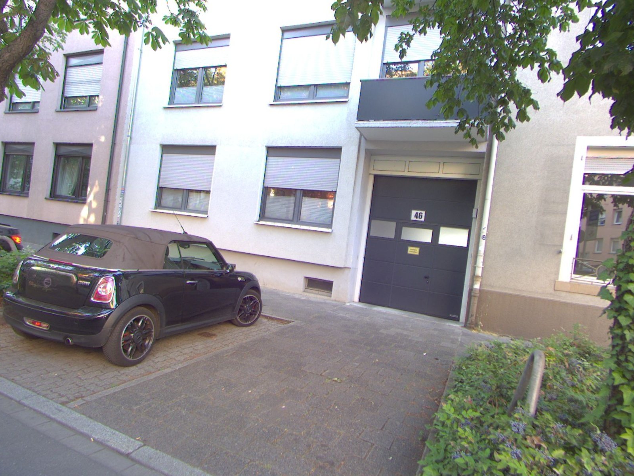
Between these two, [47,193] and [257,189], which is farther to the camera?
[47,193]

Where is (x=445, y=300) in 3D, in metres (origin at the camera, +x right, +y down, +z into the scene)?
(2.88, 1.36, 8.81)

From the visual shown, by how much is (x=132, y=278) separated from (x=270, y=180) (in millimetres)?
6313

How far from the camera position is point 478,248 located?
8.02 meters

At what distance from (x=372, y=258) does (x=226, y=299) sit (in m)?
4.69

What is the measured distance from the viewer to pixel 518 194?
7783mm

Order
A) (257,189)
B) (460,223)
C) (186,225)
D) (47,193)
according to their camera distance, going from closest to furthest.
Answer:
(460,223), (257,189), (186,225), (47,193)

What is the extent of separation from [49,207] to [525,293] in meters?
14.8

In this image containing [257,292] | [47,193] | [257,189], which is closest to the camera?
[257,292]

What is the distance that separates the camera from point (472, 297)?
26.1 ft

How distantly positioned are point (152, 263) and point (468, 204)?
22.5 feet

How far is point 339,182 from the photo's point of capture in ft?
30.3

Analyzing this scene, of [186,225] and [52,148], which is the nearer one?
[186,225]

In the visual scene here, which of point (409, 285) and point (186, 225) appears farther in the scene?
point (186, 225)

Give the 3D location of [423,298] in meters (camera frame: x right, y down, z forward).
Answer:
(2.45, 1.34, 8.99)

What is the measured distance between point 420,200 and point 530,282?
2860mm

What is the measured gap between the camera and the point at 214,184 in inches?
421

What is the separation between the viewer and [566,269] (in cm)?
740

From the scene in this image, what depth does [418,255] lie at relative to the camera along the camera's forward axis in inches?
360

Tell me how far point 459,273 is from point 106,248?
7.13 metres

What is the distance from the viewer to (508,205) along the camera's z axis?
7.85 metres

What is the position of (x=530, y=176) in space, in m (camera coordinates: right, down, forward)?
(4.16, -1.14, 7.74)

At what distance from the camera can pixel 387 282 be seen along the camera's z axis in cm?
935
